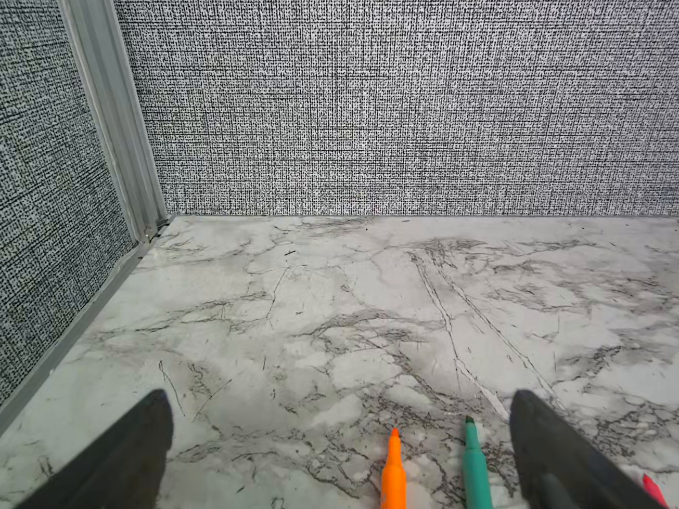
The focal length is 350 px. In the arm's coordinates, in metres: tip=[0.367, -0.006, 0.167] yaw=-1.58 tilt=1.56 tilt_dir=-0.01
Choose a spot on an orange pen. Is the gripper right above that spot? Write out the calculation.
Orange pen: pixel (392, 473)
Going straight down, the gripper lands: below the picture
Gap right in the picture ≈ 0.036 m
Gap up in the picture ≈ 0.060 m
Picture right, in the arm's axes = (cos(yaw), sin(yaw)) = (cos(-1.58), sin(-1.58)) = (-0.009, -1.000)
Picture up, in the arm's axes = (-sin(yaw), cos(yaw)) = (1.000, -0.009)
Move = gap right × picture right + gap up × picture up = 0.036 × (-0.009, -1.000) + 0.060 × (1.000, -0.009) = (0.060, -0.037) m
New position = tip + move = (0.367, -0.006) + (0.060, -0.037) = (0.427, -0.043) m
Length of the move = √(0.060² + (-0.037)²) = 0.070 m
Lined up (within 0.02 m)? 0.070 ≥ 0.02, so no
